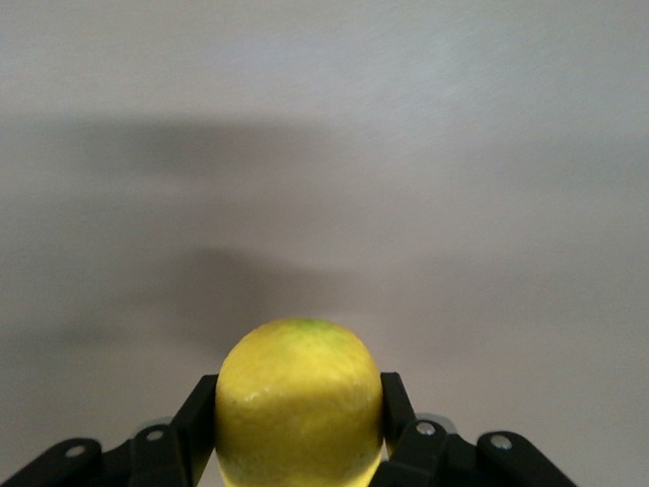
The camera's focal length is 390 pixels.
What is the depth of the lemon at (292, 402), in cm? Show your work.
True span ≈ 5.6 cm
Endpoints: (216, 402), (381, 402)
Apparent span = 381 − 216 = 165 px
Depth = focal length × true span / apparent span = 390 × 5.6 / 165 = 13.2 cm
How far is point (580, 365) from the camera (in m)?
0.291
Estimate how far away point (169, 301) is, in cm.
25.7
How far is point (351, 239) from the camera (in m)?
0.250
